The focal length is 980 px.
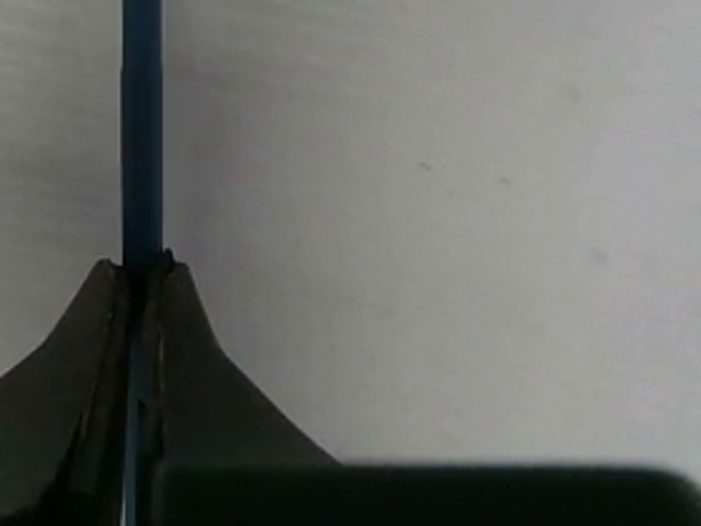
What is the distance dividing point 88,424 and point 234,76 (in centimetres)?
8.1

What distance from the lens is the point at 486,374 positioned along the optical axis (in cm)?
19.4

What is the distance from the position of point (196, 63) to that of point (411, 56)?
3.4 centimetres

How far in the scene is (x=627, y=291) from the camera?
0.188 metres

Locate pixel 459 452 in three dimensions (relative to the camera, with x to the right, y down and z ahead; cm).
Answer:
(2.1, 3.7, 20.4)

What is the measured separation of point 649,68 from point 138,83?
0.082m

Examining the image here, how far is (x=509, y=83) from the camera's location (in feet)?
0.531

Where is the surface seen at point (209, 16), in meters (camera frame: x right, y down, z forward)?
(-0.022, -0.038, 0.147)

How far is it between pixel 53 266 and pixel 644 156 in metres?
0.102

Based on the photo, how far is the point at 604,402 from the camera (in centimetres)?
20.2

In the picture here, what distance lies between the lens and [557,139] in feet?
0.553

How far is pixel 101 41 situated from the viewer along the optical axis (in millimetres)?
146

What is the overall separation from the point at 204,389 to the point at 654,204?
109mm

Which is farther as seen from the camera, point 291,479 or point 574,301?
point 574,301

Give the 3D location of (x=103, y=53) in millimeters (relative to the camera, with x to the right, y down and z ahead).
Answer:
(-38, -32, 147)

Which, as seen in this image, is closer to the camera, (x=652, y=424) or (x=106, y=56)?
(x=106, y=56)

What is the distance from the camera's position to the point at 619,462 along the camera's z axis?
0.211m

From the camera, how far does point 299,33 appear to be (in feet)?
0.495

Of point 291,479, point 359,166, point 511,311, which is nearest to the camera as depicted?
point 291,479

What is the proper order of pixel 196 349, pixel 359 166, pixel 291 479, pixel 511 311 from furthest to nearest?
pixel 511 311 → pixel 359 166 → pixel 196 349 → pixel 291 479

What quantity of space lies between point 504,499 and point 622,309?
161mm

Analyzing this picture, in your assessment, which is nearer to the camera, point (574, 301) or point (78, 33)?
point (78, 33)

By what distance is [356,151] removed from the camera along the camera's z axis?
0.164m
